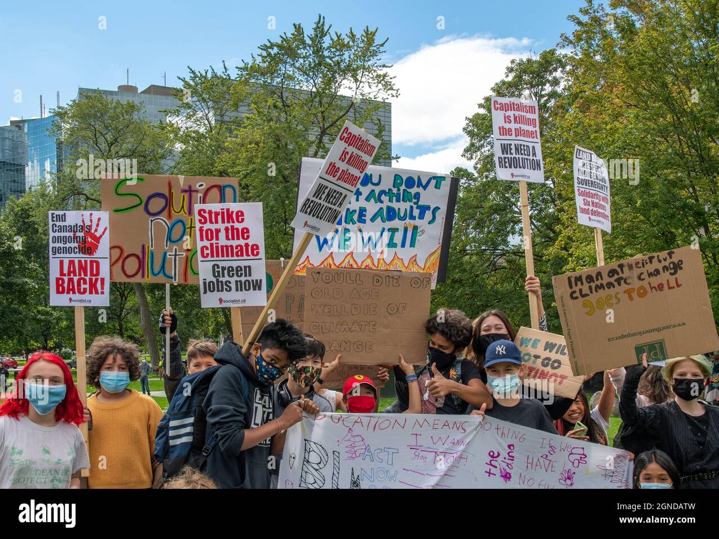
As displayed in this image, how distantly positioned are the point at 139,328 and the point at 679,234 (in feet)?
123

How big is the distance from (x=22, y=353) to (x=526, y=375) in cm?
4790

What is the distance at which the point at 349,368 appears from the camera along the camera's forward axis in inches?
219

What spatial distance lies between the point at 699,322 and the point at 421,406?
6.21 ft

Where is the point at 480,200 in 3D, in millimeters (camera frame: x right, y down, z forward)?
(4576, -2608, 25720)

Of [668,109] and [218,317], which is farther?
[218,317]

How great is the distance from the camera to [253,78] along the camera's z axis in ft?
78.7

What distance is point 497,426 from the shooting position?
14.1 ft

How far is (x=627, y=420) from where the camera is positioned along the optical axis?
4272 mm

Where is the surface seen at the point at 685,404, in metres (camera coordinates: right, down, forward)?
(2.06, 0.85, 4.31)

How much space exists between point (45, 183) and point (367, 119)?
18428 mm

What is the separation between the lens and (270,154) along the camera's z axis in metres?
20.5

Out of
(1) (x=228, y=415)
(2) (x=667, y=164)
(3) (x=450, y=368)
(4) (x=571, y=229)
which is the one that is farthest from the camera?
(4) (x=571, y=229)

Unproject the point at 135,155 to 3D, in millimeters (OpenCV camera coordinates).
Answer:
(-9848, -4986, 29838)

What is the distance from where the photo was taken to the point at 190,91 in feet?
85.4

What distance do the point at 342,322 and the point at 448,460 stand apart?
4.43 ft

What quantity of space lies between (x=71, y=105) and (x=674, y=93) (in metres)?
25.4

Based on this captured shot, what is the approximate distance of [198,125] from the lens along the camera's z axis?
2659 centimetres

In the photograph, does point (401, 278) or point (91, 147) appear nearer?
point (401, 278)

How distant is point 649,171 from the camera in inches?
656

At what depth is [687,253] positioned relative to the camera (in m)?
4.49

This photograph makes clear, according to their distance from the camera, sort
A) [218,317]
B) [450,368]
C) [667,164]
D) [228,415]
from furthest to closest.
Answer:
[218,317], [667,164], [450,368], [228,415]

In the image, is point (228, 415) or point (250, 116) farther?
point (250, 116)
